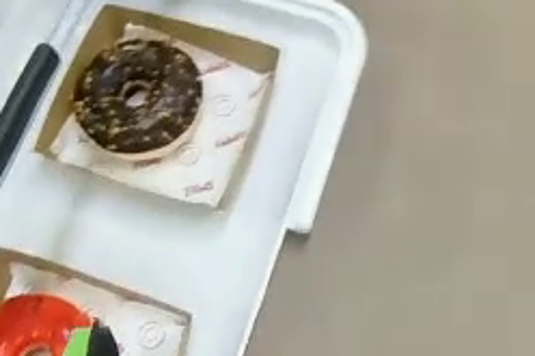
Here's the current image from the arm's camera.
### For the chocolate donut at (139,96), the stationary target, which direction must the red donut at (29,322) be moved horizontally in the image?
A: right
B: left
A

### Estimate the width of the chocolate donut at (139,96): is it below 20 cm?
A: Yes
B: No
A

### To land on the chocolate donut at (139,96), should the red donut at (29,322) move up or down on screen?
A: down
B: up
B

